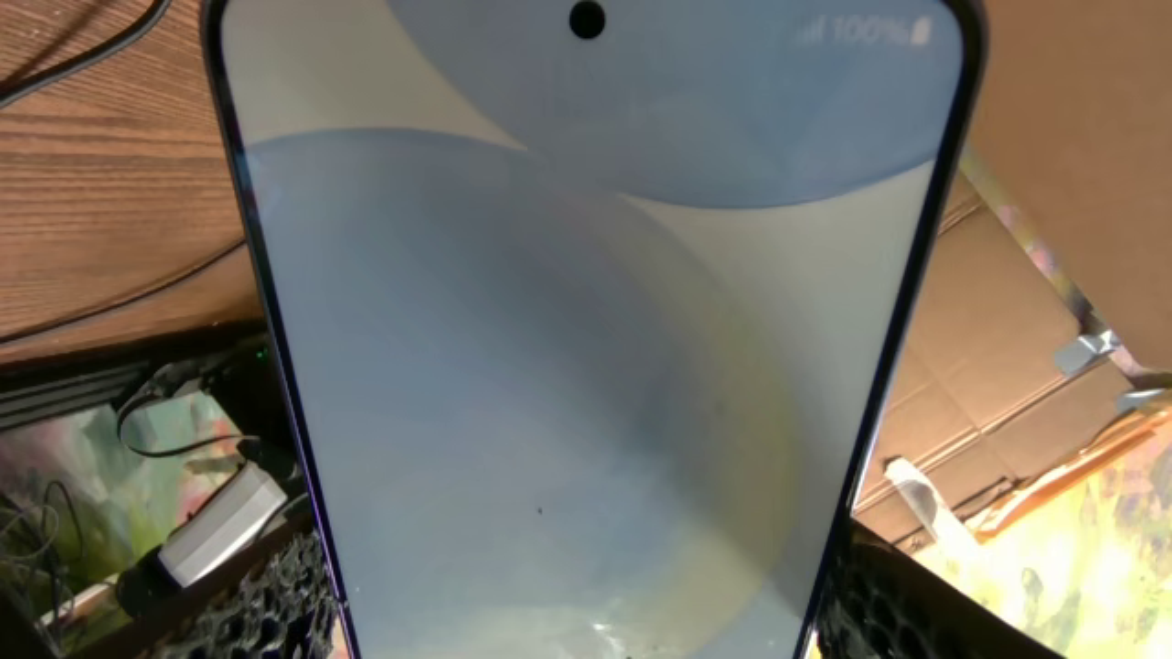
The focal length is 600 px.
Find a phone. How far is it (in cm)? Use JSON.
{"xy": [592, 198], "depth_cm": 6.7}
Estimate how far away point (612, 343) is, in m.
0.075
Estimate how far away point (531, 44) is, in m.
0.060
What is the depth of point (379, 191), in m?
0.067
